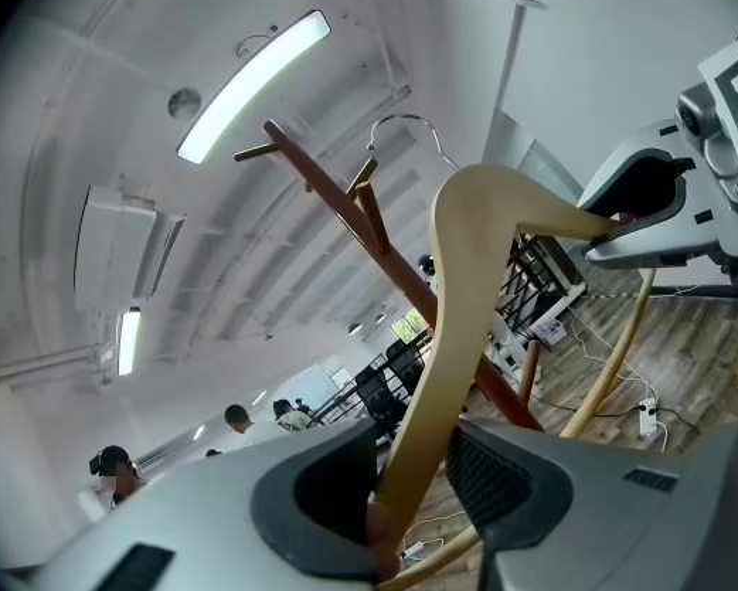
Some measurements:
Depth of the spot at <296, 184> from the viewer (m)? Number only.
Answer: 2.53
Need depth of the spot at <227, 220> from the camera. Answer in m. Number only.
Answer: 2.29
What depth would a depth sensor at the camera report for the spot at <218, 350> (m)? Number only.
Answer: 4.00
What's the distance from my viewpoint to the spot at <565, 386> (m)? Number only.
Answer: 1.17
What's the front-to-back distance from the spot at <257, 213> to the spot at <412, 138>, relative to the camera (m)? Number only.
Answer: 0.74
